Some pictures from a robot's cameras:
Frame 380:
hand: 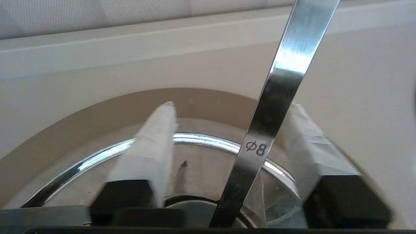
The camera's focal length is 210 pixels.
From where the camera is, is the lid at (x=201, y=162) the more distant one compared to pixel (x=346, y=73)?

No.

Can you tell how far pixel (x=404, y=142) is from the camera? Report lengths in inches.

Around 6.7 inches.

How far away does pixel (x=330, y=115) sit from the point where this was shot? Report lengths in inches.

Around 7.1 inches.

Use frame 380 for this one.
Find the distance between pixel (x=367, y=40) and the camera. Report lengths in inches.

Around 8.8 inches.

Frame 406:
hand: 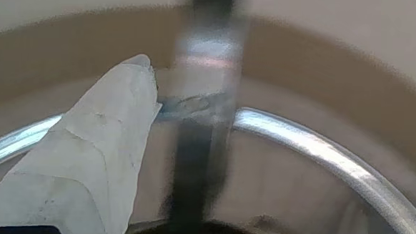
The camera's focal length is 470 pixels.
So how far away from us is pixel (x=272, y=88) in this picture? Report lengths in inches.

Around 7.7 inches.

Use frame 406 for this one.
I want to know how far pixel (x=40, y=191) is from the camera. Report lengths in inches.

Around 3.4 inches.

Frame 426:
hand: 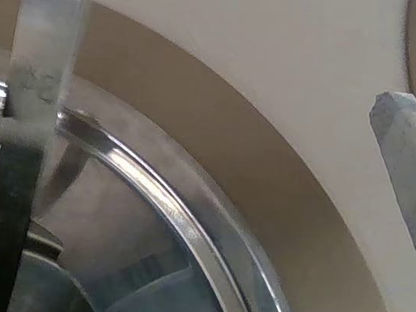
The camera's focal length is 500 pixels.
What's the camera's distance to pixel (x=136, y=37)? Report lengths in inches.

Around 7.5 inches.

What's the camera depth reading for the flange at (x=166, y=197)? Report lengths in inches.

Around 6.6 inches.

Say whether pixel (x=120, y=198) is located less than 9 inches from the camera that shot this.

Yes.

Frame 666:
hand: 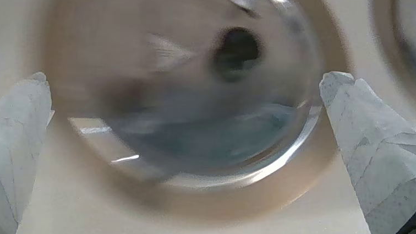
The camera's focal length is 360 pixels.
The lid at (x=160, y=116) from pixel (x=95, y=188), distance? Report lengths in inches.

Around 3.3 inches.

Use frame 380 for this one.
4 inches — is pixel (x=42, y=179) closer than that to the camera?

No.

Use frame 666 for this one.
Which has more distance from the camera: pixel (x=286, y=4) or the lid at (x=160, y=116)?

Pixel (x=286, y=4).

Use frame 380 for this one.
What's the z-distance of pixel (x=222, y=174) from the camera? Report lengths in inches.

Around 5.5 inches.

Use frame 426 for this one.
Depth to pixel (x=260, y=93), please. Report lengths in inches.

Around 7.8 inches.

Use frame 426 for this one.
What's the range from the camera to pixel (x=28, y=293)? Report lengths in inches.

Around 5.7 inches.

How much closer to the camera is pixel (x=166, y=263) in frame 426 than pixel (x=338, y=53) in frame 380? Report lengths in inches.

2.1 inches.

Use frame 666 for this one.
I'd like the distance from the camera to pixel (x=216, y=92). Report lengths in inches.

Around 13.5 inches.

